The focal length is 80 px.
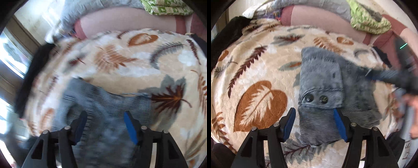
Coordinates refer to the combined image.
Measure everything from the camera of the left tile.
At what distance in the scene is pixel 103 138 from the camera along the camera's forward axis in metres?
0.126

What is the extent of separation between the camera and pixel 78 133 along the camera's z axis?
0.076 metres

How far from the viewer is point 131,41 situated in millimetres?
267

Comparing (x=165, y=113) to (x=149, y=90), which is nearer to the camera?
(x=165, y=113)

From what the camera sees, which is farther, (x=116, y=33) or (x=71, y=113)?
(x=116, y=33)

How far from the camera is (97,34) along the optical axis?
41.4cm

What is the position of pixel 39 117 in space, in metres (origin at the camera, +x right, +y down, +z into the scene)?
(-0.308, 0.124, 0.260)

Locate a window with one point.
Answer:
(11,54)

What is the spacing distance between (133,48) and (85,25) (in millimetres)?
399

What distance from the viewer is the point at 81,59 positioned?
31.9cm

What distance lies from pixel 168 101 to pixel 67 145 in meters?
0.197

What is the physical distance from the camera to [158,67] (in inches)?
7.09

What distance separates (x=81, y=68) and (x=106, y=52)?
0.116 metres

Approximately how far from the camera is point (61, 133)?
0.204 ft

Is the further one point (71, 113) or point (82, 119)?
point (71, 113)

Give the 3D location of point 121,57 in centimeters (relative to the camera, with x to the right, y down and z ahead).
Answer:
(5.5, -11.1, 24.2)

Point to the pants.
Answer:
(103, 98)

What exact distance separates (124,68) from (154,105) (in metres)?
0.128

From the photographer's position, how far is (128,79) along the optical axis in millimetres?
199
